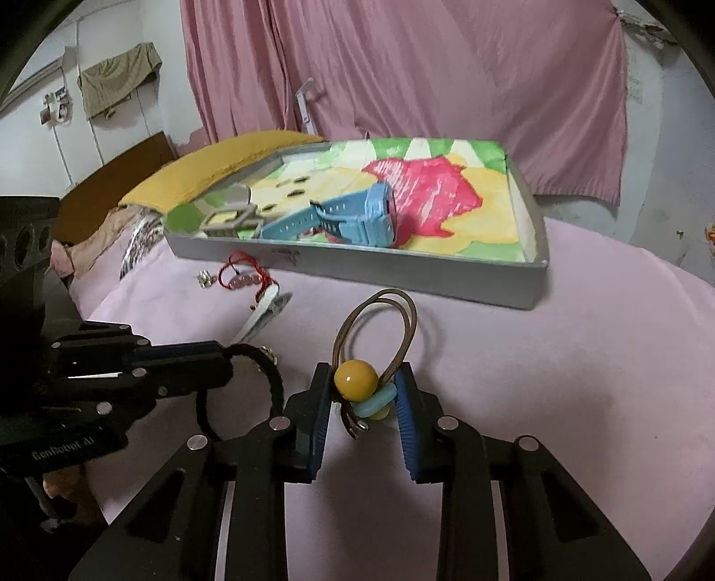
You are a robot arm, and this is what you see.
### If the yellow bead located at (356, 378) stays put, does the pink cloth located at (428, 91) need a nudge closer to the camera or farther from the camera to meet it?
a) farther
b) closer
b)

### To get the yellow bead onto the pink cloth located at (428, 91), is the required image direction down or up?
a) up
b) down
a)

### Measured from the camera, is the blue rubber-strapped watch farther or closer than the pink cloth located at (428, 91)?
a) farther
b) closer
b)

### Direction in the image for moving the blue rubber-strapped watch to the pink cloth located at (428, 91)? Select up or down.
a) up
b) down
a)

